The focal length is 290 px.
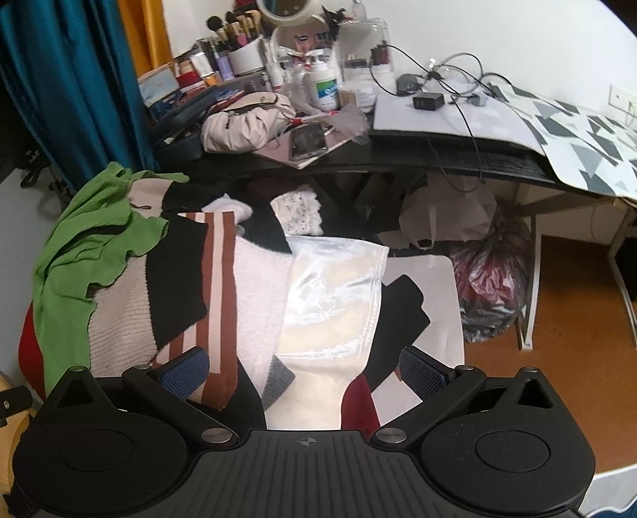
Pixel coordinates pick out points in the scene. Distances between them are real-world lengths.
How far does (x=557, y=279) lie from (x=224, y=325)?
141.7cm

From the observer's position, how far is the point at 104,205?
1.204ft

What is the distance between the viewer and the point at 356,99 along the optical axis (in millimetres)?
691

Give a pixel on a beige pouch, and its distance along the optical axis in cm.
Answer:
[247, 123], 61.8 cm

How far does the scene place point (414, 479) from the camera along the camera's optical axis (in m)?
0.04

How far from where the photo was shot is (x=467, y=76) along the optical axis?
30.06 inches

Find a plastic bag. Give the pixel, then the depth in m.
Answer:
(489, 290), 0.847 m

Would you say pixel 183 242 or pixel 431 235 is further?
pixel 431 235

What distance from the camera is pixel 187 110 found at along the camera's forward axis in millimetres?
675

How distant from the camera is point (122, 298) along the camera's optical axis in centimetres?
30.6

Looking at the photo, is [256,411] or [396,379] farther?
[396,379]

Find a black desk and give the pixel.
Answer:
[438,155]

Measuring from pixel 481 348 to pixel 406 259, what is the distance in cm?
61.3

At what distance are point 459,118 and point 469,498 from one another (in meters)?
0.70

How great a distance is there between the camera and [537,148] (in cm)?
44.2

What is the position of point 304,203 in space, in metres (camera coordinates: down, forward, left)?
(-0.174, 0.670, -0.003)

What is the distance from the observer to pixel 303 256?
525 millimetres

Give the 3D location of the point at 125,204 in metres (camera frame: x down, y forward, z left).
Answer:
(-0.113, 0.386, 0.264)

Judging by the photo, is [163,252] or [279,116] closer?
[163,252]

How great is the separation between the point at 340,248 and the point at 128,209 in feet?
1.28
